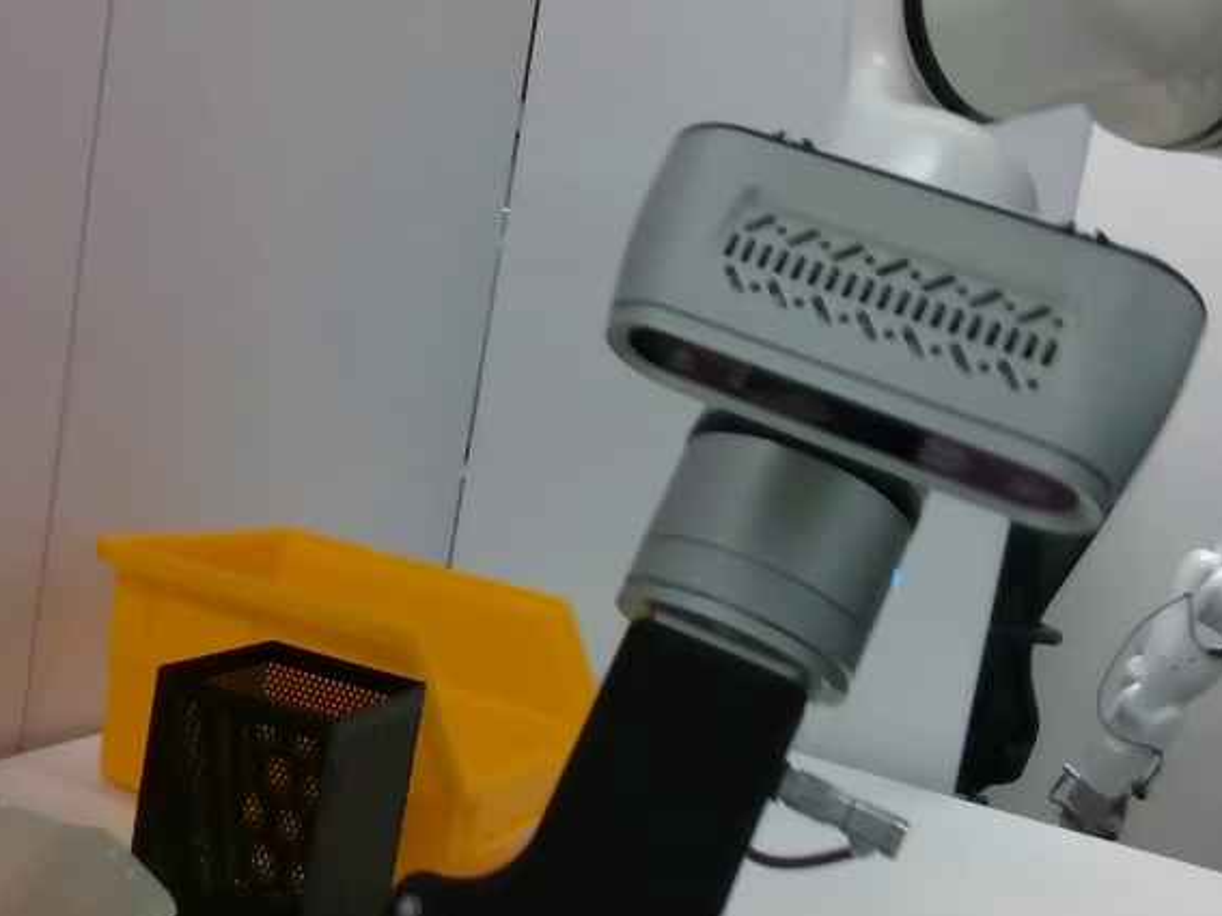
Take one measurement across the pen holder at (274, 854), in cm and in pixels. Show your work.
Physical span ≈ 9.7 cm
Edges: (137, 810), (396, 854)
Span in pixels = √((396 − 137)² + (854 − 810)²) = 263 px
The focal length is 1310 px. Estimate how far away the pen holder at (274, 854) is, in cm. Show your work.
Distance from the camera = focal length × physical span / span in pixels = 1310 × 9.7 / 263 = 48.3 cm
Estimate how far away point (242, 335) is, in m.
0.763
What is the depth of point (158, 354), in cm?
70.6
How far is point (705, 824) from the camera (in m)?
0.282
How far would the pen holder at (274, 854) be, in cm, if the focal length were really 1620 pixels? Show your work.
Distance from the camera = focal length × physical span / span in pixels = 1620 × 9.7 / 263 = 59.7 cm
